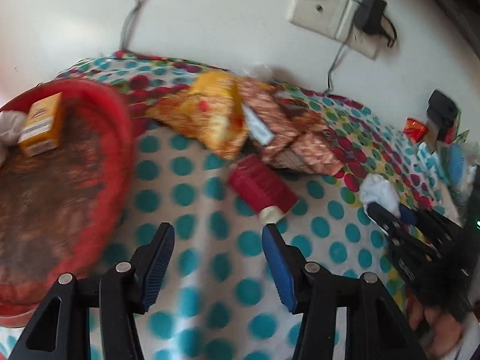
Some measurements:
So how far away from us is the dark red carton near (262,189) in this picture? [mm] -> Approximately 172 mm.
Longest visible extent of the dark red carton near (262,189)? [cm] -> Best guess, 6.0 cm.
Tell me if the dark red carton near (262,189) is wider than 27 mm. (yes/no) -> yes
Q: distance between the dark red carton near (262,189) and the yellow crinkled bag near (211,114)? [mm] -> About 100 mm.
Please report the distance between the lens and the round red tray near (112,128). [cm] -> About 22.4 cm.
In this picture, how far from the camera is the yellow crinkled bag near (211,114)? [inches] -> Approximately 8.6 in.
